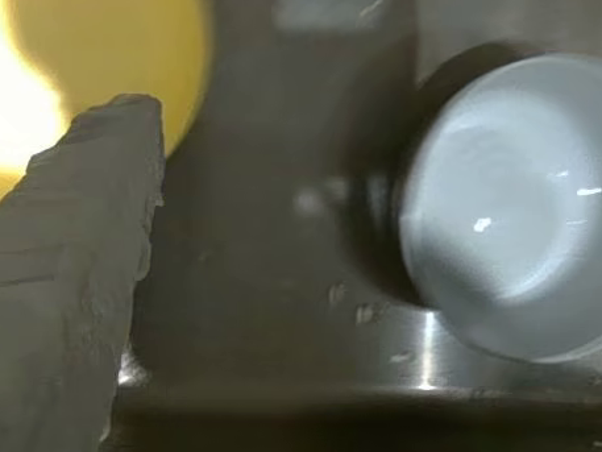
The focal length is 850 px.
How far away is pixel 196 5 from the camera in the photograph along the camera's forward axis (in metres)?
0.30

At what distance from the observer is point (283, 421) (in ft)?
1.12

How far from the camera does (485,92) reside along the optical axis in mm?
325

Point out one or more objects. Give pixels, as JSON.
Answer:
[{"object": "yellow bowl", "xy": [8, 20]}, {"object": "grey bowl", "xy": [539, 207]}]

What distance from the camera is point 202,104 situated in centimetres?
31.6
